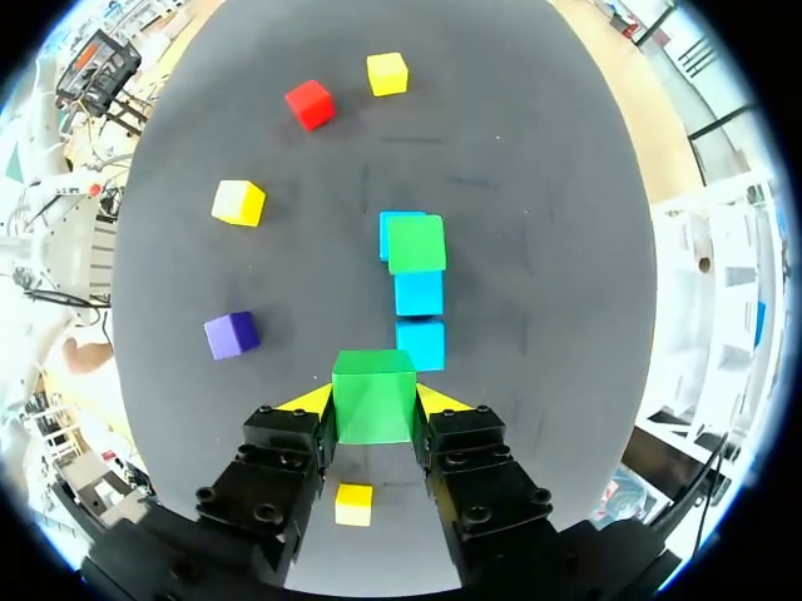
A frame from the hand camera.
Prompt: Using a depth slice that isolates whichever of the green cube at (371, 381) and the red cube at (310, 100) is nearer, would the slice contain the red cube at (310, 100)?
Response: no

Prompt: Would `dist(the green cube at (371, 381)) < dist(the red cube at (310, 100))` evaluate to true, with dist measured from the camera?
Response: yes

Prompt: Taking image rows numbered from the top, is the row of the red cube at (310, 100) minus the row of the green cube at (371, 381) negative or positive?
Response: negative

